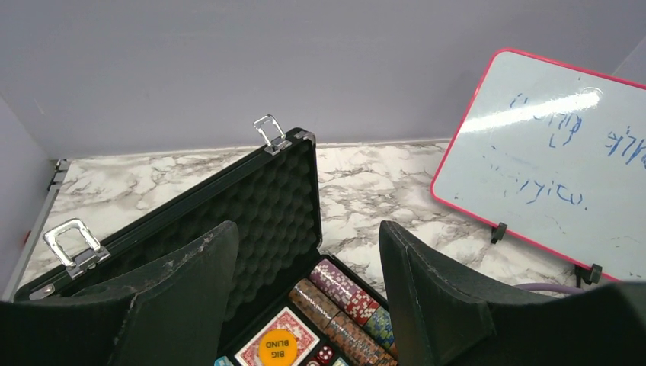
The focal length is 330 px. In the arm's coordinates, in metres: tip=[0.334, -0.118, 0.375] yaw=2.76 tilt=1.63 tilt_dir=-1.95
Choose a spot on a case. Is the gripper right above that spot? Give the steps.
Case: pixel (261, 194)
Where the gripper would land: below the image
Gap right in the image ~ -0.044 m
Gap up in the image ~ 0.163 m
Image right, in the arm's axes = (cos(yaw), sin(yaw)) = (cos(2.76), sin(2.76)) = (-0.928, 0.372)
Image up, in the arm's axes = (-sin(yaw), cos(yaw)) = (-0.372, -0.928)
Move = gap right * image right + gap up * image up = -0.044 * (-0.928, 0.372) + 0.163 * (-0.372, -0.928) = (-0.020, -0.168) m
New position = tip + move = (0.334, -0.118) + (-0.020, -0.168) = (0.314, -0.286) m
Length of the move = sqrt((-0.020)**2 + (-0.168)**2) = 0.169 m
Lined up (within 0.02 m)? 0.169 >= 0.02, so no
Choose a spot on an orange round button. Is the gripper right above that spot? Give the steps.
Orange round button: pixel (276, 351)
Where the gripper would land: below the image
Gap right in the image ~ -0.013 m
Gap up in the image ~ 0.045 m
Image right, in the arm's axes = (cos(yaw), sin(yaw)) = (cos(2.76), sin(2.76)) = (-0.928, 0.372)
Image up, in the arm's axes = (-sin(yaw), cos(yaw)) = (-0.372, -0.928)
Move = gap right * image right + gap up * image up = -0.013 * (-0.928, 0.372) + 0.045 * (-0.372, -0.928) = (-0.005, -0.047) m
New position = tip + move = (0.334, -0.118) + (-0.005, -0.047) = (0.329, -0.165) m
Length of the move = sqrt((-0.005)**2 + (-0.047)**2) = 0.047 m
Lined up (within 0.02 m)? 0.047 >= 0.02, so no
